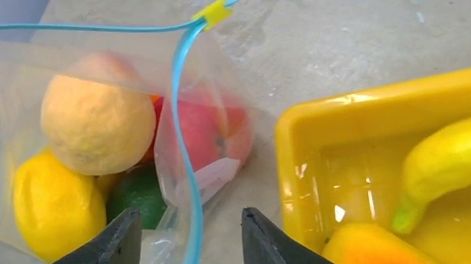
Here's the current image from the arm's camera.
**Question:** left/right distance from the fingertips to the orange mango at 364,250
In cm, please. Roughly is fine.
**Answer:** Right: 10 centimetres.

**Question:** Please report the distance between the lens and the orange mango at 364,250. In cm, please. Roughly is fine.
**Answer:** 24 centimetres.

